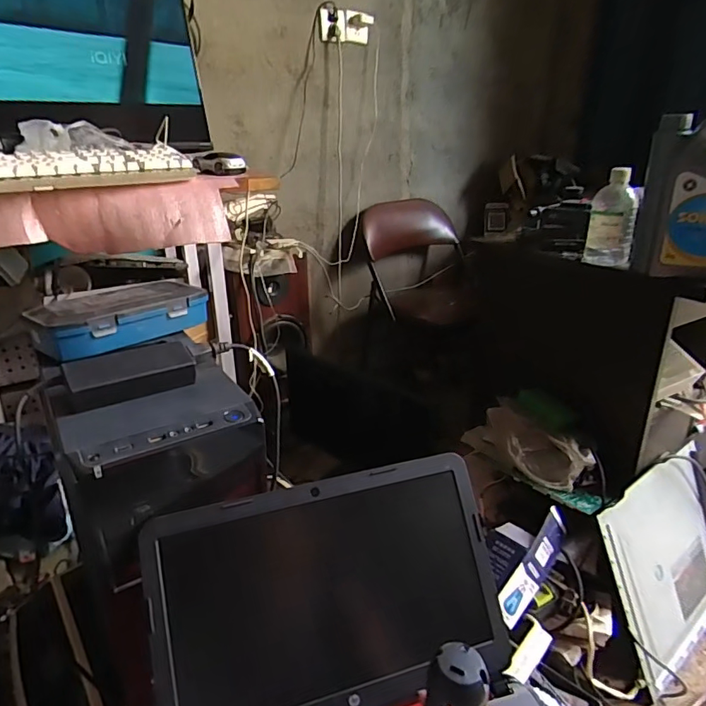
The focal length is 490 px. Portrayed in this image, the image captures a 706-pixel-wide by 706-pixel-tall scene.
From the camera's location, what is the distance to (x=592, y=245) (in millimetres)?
776

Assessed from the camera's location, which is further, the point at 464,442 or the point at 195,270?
the point at 195,270

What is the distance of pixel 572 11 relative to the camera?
1074 millimetres

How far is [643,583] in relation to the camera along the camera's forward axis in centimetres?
78.2

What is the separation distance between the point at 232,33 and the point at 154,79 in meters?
0.321

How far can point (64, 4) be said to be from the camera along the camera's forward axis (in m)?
0.885

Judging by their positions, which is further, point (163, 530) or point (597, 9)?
point (597, 9)

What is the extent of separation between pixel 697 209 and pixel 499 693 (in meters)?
0.587

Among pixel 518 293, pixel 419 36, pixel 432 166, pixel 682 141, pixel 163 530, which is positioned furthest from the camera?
pixel 432 166

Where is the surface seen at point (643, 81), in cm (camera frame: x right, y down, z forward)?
(56.8, -53.0, 95.1)

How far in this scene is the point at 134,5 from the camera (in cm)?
93.5

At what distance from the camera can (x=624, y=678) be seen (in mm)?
755

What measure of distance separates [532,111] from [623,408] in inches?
34.84

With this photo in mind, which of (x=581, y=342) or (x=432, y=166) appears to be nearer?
(x=581, y=342)

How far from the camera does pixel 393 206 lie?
1518 millimetres

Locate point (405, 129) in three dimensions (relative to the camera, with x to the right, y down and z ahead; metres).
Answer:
(0.151, -0.646, 1.409)

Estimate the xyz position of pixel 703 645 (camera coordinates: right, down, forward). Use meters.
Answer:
(0.564, 0.469, 0.782)

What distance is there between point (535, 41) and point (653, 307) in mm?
857

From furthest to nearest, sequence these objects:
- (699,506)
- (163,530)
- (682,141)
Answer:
1. (699,506)
2. (682,141)
3. (163,530)

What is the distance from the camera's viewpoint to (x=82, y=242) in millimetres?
671

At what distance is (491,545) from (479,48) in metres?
1.221

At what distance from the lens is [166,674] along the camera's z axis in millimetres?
435

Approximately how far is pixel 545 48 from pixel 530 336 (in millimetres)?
748
